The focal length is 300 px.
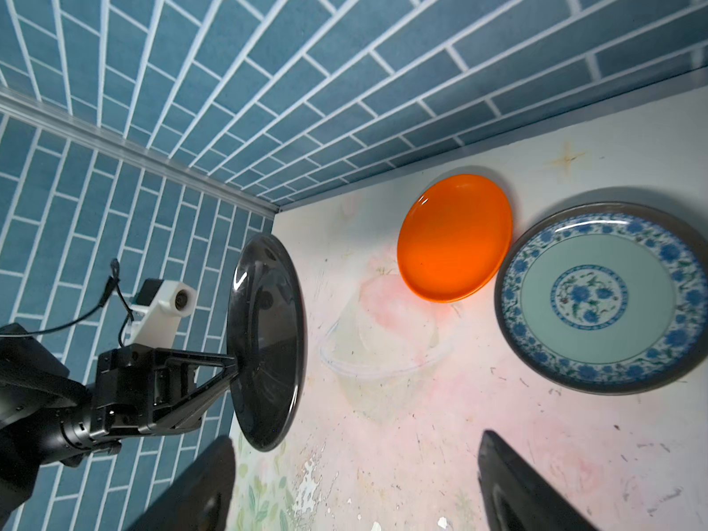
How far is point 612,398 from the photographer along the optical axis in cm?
23.8

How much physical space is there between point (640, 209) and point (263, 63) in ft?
1.29

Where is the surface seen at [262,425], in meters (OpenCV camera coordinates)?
(-0.065, 0.107, 0.208)

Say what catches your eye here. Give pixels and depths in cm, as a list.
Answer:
- black plate [267,340]: 23.6 cm
- orange plate [454,237]: 37.3 cm
- teal-patterned plate [600,294]: 25.7 cm

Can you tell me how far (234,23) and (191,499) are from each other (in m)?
0.38

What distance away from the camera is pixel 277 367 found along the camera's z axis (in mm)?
217

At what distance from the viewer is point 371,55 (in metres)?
0.32

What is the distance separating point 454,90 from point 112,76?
1.537 feet

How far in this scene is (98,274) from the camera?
603 millimetres

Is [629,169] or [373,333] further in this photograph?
[373,333]

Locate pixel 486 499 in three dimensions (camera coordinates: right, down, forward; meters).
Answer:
(0.039, 0.065, 0.086)

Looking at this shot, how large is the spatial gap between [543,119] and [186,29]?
40.6cm

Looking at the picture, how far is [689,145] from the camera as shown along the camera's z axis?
24.4cm

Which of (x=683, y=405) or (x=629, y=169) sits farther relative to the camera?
(x=629, y=169)

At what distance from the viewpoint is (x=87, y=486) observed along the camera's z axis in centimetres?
57.8

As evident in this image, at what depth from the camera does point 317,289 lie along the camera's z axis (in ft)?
1.88

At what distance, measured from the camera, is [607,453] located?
0.759ft

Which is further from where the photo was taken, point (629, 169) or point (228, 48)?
point (228, 48)
